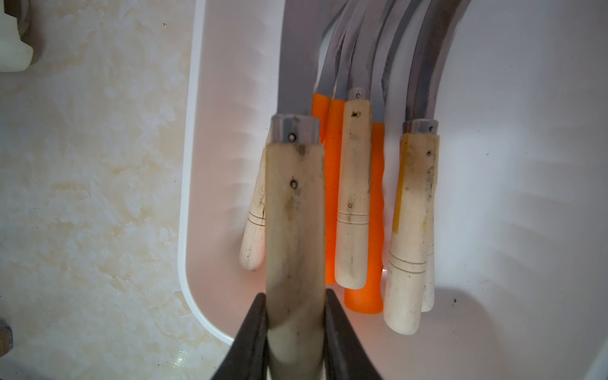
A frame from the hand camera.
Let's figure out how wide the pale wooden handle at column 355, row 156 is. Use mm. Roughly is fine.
22 millimetres

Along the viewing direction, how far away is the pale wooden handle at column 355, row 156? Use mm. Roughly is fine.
155 millimetres

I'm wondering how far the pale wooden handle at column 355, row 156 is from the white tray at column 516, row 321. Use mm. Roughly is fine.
152 millimetres

